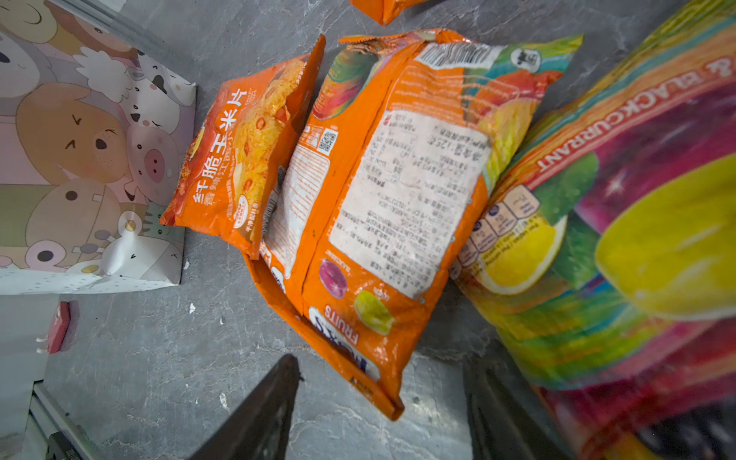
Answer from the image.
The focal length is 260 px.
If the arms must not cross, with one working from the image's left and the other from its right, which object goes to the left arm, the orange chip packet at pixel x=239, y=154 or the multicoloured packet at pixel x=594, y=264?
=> the orange chip packet
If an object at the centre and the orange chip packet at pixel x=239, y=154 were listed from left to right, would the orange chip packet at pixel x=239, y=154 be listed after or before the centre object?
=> before
